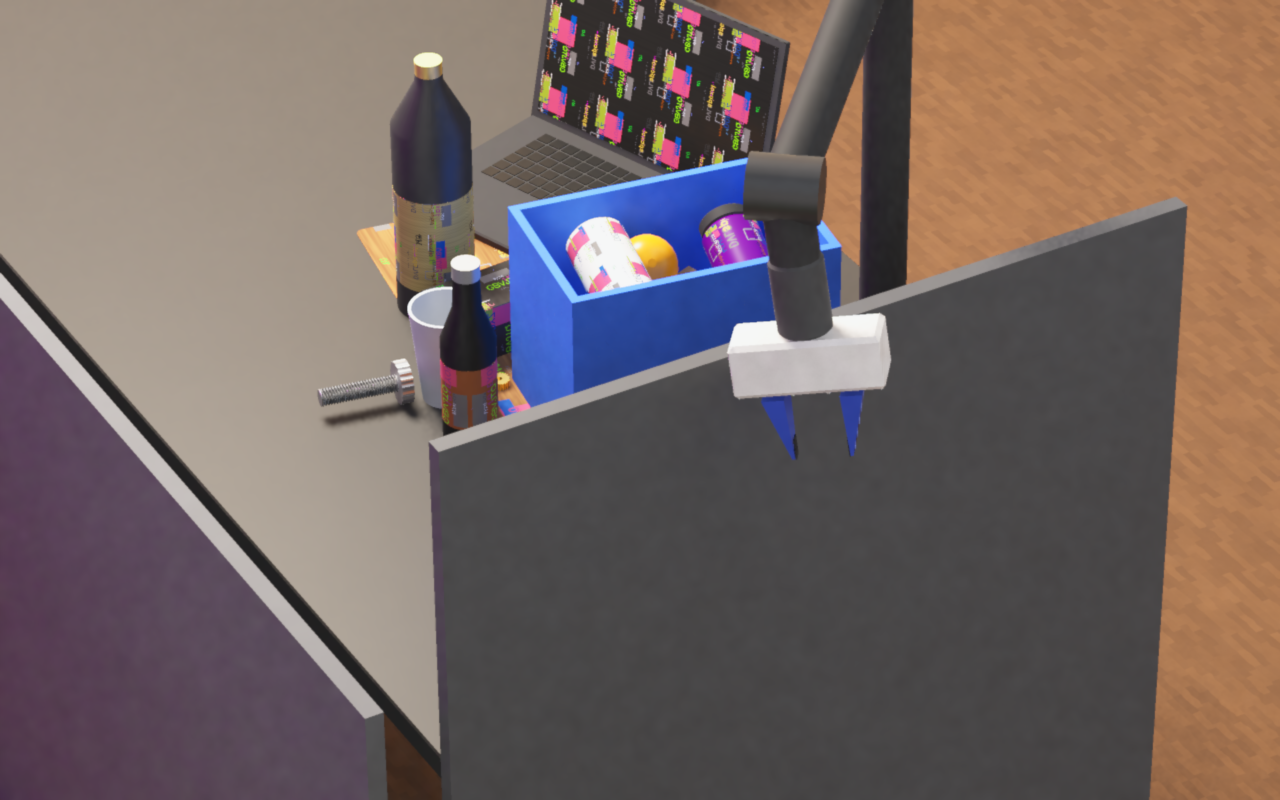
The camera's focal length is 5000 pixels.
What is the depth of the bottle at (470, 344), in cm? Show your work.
Real span ≈ 5.8 cm
Opposite edges: (440, 345), (496, 344)
Apparent span = sqrt((496 - 440)^2 + (345 - 344)^2) = 56 px
Distance = focal length * real span / apparent span = 5000 * 5.8 / 56 = 517.9 cm
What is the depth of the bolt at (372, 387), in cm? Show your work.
Real span ≈ 10.3 cm
Opposite edges: (318, 398), (412, 379)
Apparent span = sqrt((412 - 318)^2 + (398 - 379)^2) = 96 px
Distance = focal length * real span / apparent span = 5000 * 10.3 / 96 = 536.5 cm
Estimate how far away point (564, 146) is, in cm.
580.1
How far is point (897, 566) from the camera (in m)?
5.02
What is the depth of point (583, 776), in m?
4.94
